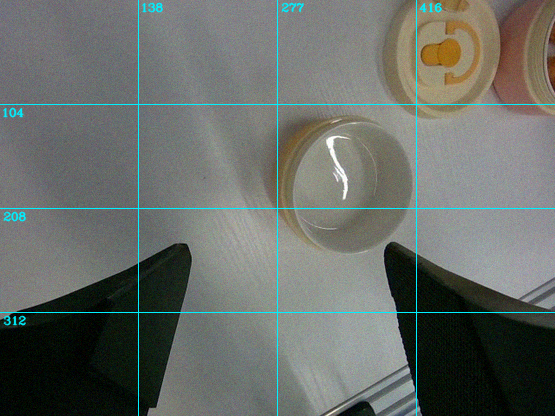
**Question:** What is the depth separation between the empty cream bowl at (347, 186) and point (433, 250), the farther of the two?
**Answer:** 5.9 cm

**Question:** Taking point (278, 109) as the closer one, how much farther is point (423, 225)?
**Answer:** 7.0 cm

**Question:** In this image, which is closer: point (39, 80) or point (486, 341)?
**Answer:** point (486, 341)

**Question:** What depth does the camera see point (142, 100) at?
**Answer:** 26.3 cm

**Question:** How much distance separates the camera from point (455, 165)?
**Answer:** 35.8 cm

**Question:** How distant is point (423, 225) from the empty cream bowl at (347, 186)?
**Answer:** 11.1 cm

